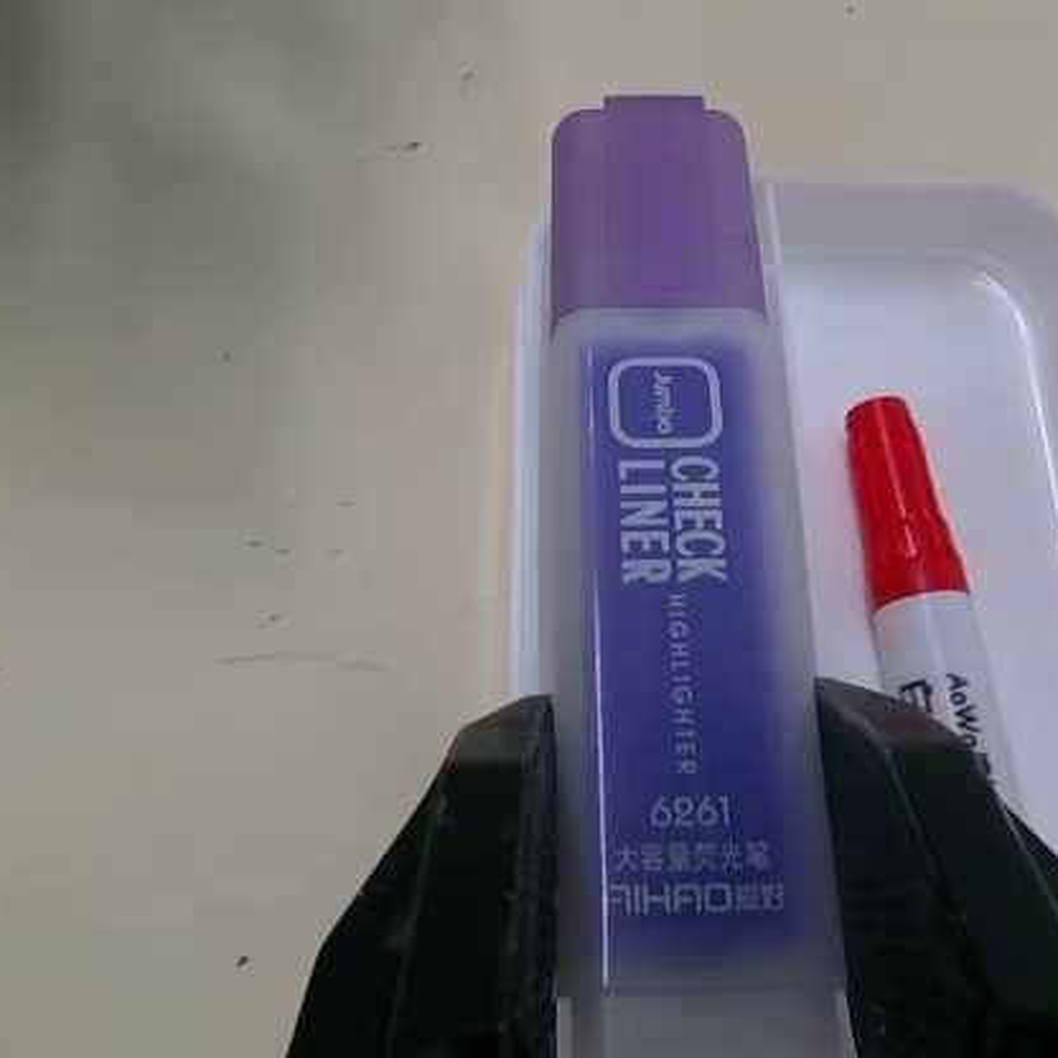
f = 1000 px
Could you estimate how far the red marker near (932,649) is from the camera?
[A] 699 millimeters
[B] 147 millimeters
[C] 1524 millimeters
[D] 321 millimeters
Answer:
B
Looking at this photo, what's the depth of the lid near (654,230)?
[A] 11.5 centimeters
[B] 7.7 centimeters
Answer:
A
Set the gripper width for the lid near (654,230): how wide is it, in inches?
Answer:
0.9 inches
